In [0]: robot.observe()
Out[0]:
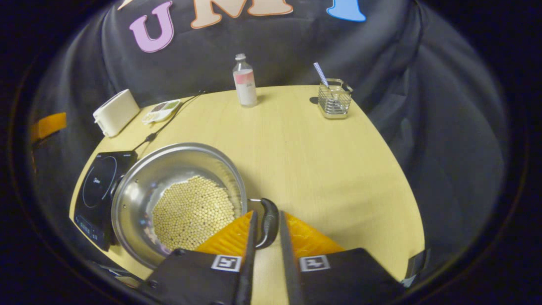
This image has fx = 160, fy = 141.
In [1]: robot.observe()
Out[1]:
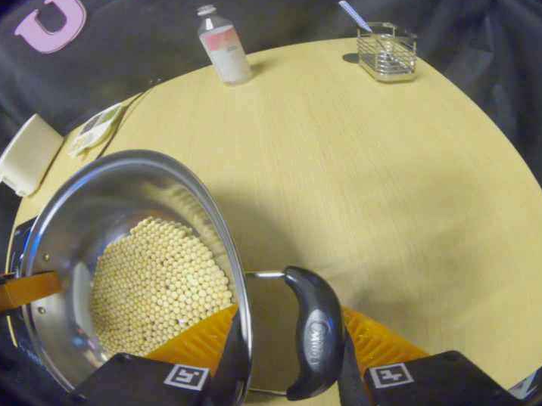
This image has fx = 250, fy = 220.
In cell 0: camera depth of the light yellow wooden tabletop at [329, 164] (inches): 12.6
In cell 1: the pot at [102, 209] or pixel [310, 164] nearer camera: pot at [102, 209]
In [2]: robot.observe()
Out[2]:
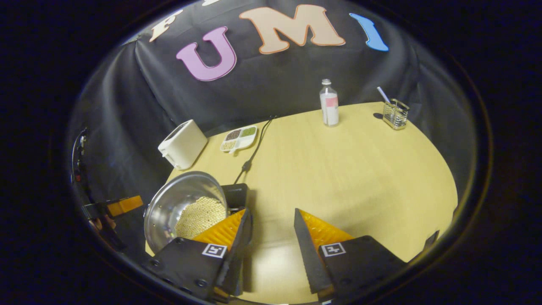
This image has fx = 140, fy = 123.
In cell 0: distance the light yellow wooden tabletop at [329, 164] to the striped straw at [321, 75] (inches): 12.1
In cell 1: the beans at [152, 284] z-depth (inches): 7.7
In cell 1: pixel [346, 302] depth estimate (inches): 7.2
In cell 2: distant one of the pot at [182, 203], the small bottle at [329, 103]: small bottle
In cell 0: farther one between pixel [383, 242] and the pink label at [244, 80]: pink label at [244, 80]
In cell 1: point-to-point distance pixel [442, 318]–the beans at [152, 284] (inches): 10.4
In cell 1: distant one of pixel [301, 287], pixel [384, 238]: pixel [384, 238]
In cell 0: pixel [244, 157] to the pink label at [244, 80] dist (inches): 10.9
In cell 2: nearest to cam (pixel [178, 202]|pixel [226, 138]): pixel [178, 202]
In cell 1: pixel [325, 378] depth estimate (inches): 3.3
